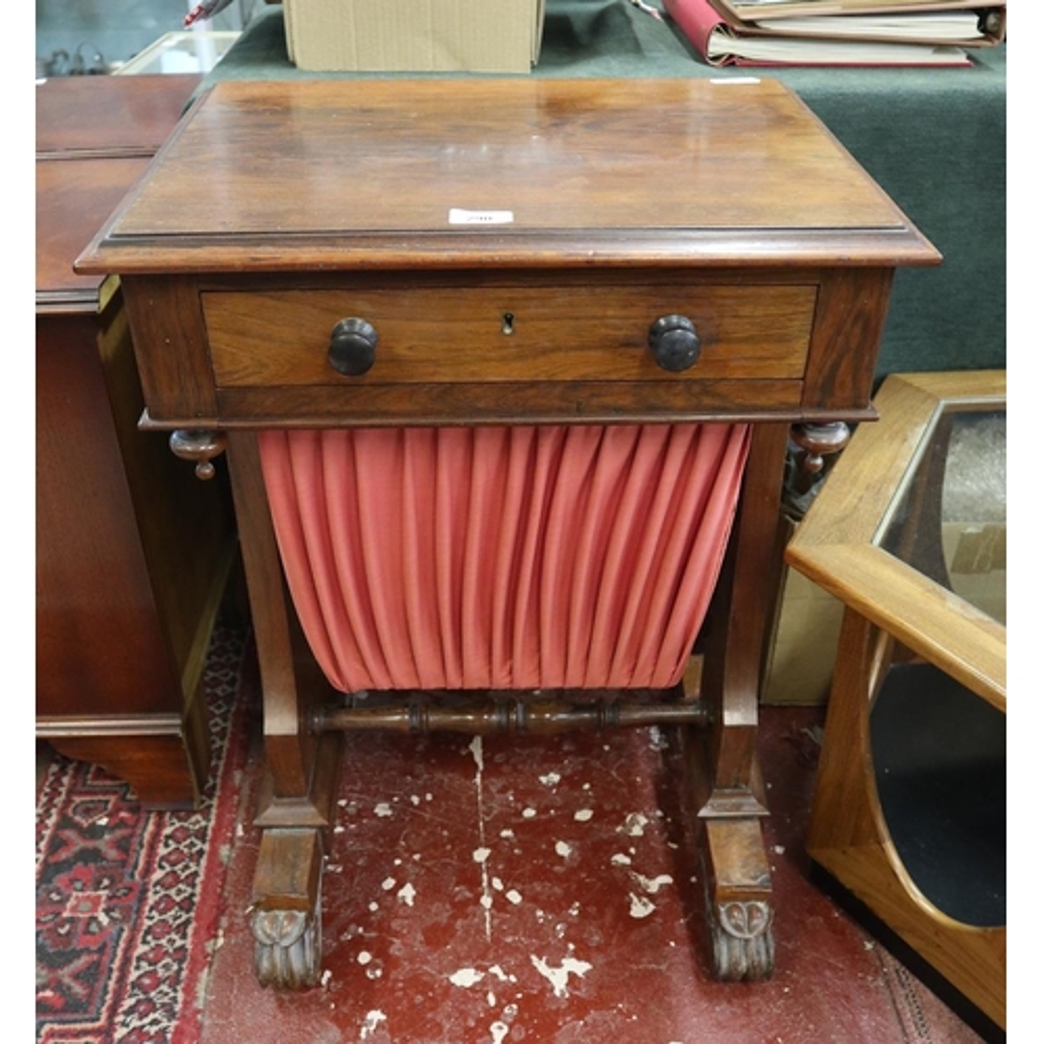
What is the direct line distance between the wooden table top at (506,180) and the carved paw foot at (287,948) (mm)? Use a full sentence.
distance from the wooden table top at (506,180) to the carved paw foot at (287,948) is roughly 640 millimetres
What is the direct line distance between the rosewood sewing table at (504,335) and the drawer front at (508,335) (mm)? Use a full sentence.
distance from the rosewood sewing table at (504,335) to the drawer front at (508,335) is roughly 3 millimetres
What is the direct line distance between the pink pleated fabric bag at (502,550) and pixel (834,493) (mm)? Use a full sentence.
distance from the pink pleated fabric bag at (502,550) to pixel (834,493) is roughly 295 millimetres
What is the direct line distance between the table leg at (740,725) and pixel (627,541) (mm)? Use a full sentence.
distance from the table leg at (740,725) to pixel (627,541) is roughly 210 millimetres
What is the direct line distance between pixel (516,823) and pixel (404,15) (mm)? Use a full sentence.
distance from pixel (516,823) to pixel (404,15) is roughly 712 millimetres
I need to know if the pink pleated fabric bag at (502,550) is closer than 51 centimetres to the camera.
no
